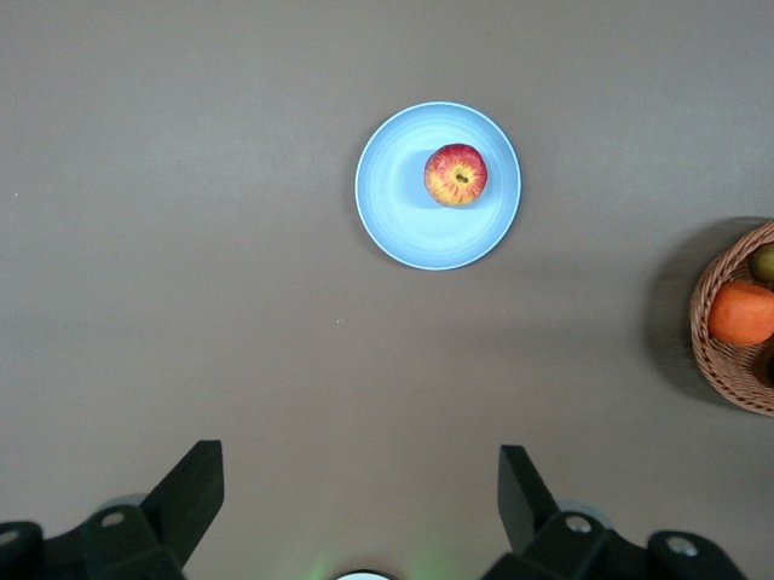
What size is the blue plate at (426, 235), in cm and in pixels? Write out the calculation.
Real size ~ 20.0 cm
Edge pixels: (438, 102), (438, 270)
Size in pixels = 270 - 102 = 168 px
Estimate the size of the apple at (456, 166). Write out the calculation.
Real size ~ 6.8 cm
Edge pixels: (456, 144), (456, 206)
Size in pixels = 206 - 144 = 62 px
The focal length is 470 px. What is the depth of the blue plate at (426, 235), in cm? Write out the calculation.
Depth = focal length * real size / size in pixels = 470 * 20.0 / 168 = 56.0 cm
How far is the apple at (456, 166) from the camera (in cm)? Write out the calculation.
Depth = focal length * real size / size in pixels = 470 * 6.8 / 62 = 51.5 cm
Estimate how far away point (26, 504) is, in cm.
70.5
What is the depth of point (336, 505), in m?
0.68
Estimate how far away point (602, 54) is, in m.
0.55
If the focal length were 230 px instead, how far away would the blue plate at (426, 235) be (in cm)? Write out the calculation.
Depth = focal length * real size / size in pixels = 230 * 20.0 / 168 = 27.4 cm
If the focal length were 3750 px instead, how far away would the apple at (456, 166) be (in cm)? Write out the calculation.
Depth = focal length * real size / size in pixels = 3750 * 6.8 / 62 = 411.3 cm
